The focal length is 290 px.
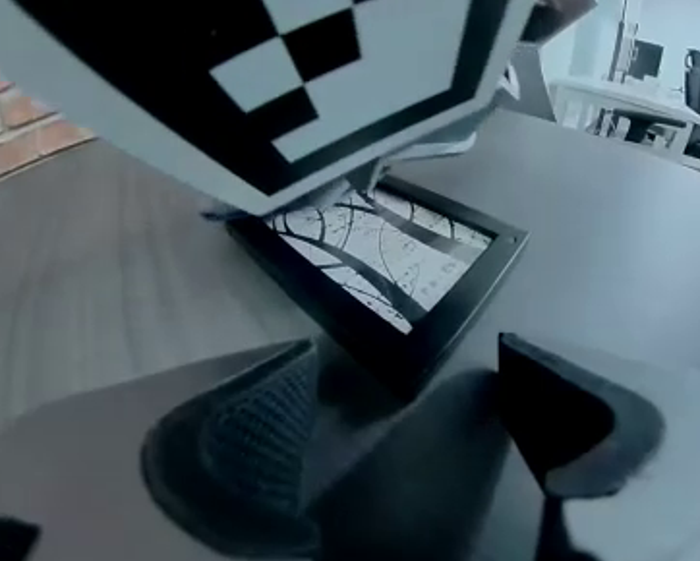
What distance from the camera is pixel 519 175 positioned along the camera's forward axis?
22.6 centimetres

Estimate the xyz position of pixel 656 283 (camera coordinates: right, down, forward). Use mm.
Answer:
(182, 15, 122)

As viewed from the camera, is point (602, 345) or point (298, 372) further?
point (602, 345)

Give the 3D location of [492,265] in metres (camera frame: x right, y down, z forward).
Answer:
(0.071, -0.005, 0.137)

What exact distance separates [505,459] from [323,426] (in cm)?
6.4

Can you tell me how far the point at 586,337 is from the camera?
113 millimetres

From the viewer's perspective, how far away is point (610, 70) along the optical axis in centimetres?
114.4

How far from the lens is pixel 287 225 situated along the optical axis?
17.5 centimetres

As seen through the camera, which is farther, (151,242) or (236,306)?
(151,242)

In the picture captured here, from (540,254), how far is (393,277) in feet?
0.312

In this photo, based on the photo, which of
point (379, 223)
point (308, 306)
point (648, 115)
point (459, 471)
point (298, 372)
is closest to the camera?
point (298, 372)

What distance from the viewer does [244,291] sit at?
155 mm

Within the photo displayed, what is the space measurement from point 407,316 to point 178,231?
0.167 metres

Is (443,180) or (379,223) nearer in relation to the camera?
(379,223)

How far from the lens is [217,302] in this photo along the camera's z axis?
151 mm

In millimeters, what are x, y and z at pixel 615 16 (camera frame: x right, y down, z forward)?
(1839, -1763, 952)

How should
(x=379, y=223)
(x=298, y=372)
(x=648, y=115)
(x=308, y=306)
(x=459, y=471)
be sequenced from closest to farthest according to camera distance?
(x=298, y=372), (x=459, y=471), (x=308, y=306), (x=379, y=223), (x=648, y=115)

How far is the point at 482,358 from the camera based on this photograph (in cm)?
11.8

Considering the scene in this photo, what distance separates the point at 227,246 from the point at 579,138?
44.0cm

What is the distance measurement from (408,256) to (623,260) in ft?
0.468

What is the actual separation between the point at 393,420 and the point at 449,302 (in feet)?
0.177

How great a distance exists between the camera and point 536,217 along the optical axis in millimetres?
180

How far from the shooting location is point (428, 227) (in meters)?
0.164
